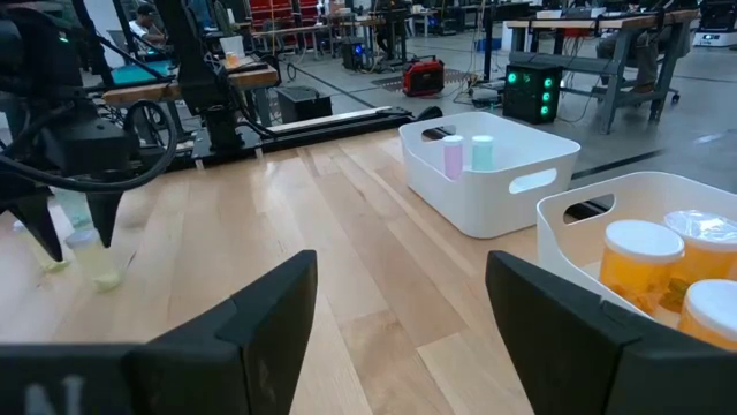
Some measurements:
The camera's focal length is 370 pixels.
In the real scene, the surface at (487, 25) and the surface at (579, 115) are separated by 1.1 m, point to point.
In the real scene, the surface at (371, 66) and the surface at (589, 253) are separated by 4.4 m, point to point.
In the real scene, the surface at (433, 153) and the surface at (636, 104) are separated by 3.0 m, point to point.
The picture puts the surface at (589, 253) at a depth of 0.3 m.
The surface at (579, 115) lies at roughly 3.0 m from the camera.
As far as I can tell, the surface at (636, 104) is 2.8 m from the camera.
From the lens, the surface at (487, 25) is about 3.2 m away.
